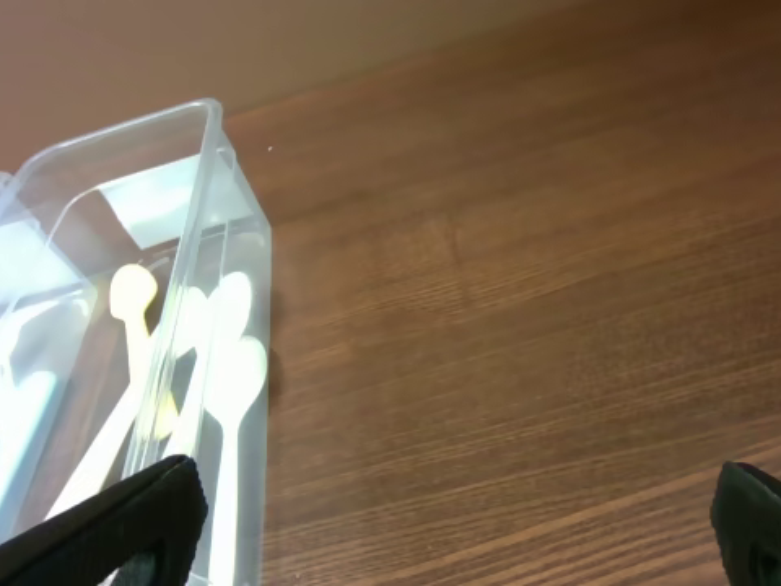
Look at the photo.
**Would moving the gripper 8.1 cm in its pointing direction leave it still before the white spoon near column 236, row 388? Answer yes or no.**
yes

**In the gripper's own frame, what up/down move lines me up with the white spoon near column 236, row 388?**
It's 9.5 cm down in the gripper's frame.

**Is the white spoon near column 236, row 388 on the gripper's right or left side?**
My answer: left.

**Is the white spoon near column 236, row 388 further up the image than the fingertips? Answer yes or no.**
Yes.

